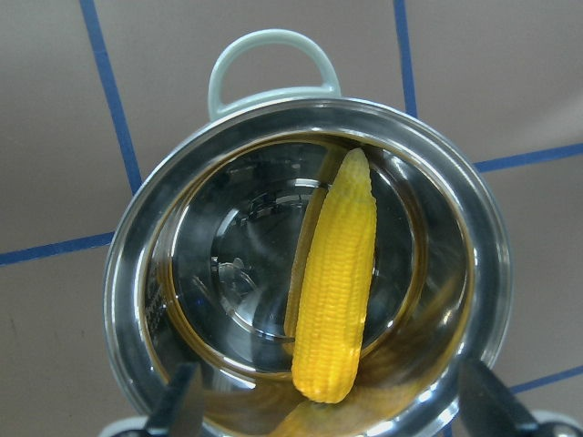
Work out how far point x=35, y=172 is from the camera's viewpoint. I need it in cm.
32.5 cm
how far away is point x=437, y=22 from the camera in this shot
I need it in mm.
343 mm
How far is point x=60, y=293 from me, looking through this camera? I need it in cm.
34.5 cm
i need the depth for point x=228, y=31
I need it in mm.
323 mm
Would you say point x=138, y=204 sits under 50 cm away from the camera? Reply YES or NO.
YES
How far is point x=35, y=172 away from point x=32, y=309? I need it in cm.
11.3 cm
